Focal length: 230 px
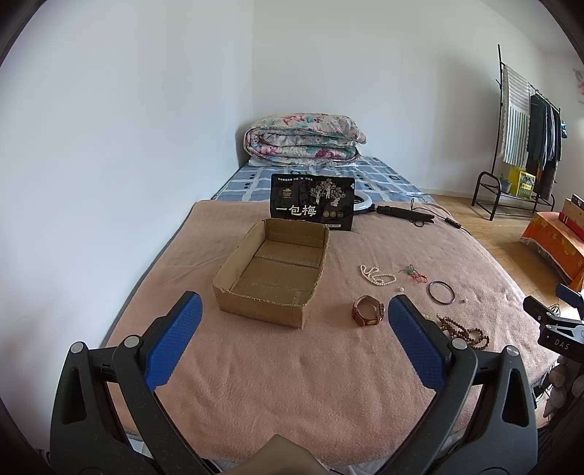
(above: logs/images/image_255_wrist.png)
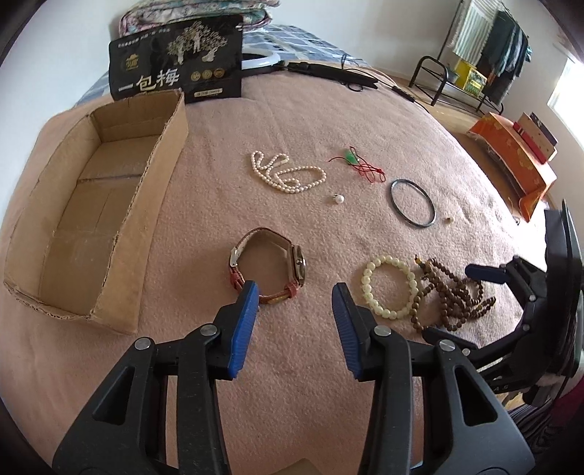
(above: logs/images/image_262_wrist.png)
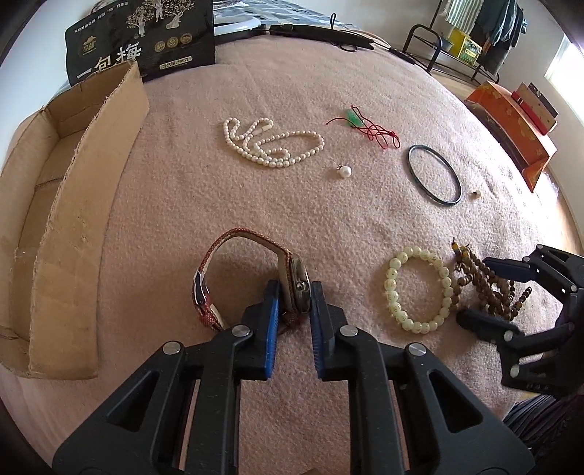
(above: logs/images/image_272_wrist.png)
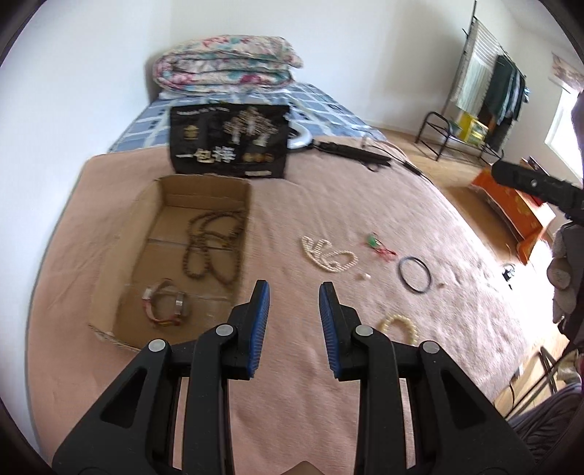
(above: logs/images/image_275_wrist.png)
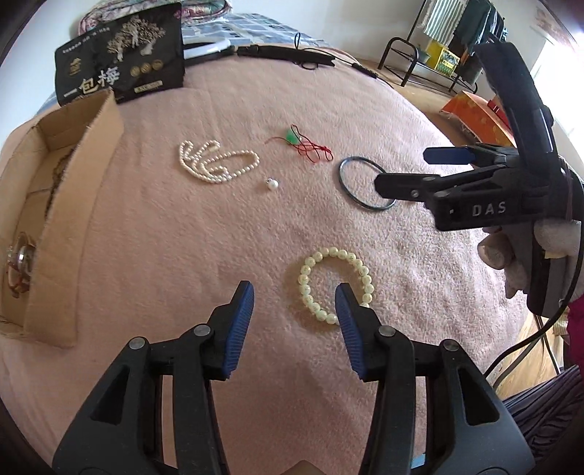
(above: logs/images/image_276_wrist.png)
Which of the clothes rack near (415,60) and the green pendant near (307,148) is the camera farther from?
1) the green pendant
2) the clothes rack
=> 2)
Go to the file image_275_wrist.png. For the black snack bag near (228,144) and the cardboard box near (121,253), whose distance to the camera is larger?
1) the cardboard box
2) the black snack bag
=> 2)
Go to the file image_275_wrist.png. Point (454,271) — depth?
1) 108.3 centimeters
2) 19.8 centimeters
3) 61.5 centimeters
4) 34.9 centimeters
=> 4)
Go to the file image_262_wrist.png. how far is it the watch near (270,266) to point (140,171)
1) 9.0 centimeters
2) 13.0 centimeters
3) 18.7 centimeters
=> 3)
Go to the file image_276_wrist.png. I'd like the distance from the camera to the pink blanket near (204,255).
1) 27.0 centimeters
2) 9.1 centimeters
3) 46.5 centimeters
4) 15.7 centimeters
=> 4)
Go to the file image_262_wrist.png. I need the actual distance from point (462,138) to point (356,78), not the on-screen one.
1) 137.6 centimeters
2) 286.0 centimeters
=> 1)
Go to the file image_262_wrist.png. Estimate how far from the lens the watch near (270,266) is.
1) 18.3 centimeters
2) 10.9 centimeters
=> 1)
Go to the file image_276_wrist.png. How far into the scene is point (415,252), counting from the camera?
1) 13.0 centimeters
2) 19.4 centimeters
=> 2)
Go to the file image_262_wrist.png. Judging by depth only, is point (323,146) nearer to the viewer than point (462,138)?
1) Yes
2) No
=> 1)
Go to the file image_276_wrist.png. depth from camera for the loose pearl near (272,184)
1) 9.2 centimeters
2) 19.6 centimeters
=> 2)
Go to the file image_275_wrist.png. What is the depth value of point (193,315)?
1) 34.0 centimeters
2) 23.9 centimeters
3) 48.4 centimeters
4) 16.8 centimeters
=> 2)
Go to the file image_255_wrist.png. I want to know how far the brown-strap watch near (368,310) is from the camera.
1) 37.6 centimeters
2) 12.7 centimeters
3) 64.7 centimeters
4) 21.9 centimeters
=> 1)
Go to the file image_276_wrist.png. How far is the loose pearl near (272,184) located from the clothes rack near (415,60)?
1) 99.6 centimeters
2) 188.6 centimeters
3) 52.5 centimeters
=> 2)
